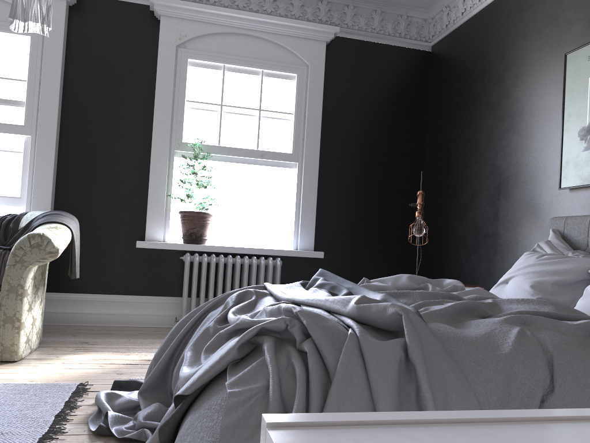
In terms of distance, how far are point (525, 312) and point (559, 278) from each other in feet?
2.96

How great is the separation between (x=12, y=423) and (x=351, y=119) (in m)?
4.70

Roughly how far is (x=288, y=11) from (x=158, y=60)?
1.61m

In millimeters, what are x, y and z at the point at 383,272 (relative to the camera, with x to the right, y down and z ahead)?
(1062, 489, 6132)

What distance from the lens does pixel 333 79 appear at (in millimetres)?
6019

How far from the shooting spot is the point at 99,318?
210 inches

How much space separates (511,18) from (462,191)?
5.60 feet

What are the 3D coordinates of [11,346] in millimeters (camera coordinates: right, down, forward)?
(-2024, 822, 3650)

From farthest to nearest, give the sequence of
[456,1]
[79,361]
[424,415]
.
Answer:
1. [456,1]
2. [79,361]
3. [424,415]

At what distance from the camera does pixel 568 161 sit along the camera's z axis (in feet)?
12.9

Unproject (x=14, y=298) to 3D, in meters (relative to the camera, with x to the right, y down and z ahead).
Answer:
(-2.01, 0.48, 3.66)

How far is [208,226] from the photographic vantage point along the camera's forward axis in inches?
213

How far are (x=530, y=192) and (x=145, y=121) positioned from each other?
12.8 feet

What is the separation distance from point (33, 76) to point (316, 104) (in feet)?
9.71

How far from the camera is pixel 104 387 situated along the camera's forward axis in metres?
3.18

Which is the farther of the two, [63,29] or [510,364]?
[63,29]

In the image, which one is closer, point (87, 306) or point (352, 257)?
point (87, 306)

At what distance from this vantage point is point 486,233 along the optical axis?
196 inches

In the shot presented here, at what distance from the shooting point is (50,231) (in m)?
3.83

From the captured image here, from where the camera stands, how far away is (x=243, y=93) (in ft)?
18.6

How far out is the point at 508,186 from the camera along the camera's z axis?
468 cm

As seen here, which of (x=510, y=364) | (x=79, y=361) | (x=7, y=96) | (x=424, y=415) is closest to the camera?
(x=424, y=415)
